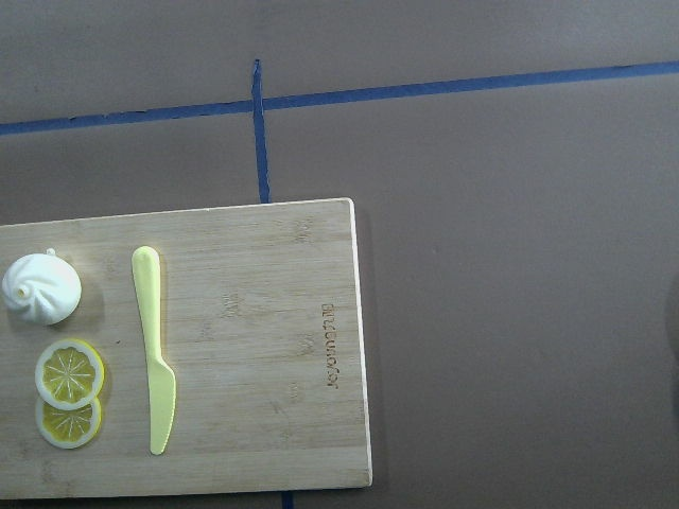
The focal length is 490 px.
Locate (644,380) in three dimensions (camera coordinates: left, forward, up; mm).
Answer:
(-251, 405, -101)

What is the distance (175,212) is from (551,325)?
1.068ft

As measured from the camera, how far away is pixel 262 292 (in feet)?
1.337

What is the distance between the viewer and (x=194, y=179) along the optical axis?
1.393 feet

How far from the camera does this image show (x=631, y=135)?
1.319 ft

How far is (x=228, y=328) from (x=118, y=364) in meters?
0.100

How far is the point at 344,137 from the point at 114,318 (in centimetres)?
24.7

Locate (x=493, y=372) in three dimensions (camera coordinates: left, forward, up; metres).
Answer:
(-0.128, 0.412, -0.096)

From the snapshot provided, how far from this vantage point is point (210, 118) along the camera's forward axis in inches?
16.66

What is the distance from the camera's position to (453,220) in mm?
412

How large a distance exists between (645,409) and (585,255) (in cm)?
13.7

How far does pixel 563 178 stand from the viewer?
0.406 m

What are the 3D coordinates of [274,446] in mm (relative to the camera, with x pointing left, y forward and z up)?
(55, 411, -158)

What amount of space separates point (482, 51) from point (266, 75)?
0.181 meters

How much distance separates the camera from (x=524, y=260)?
0.409 m

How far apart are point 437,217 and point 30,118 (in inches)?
14.40

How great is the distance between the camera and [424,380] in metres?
0.416

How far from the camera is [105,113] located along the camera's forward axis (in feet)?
1.406
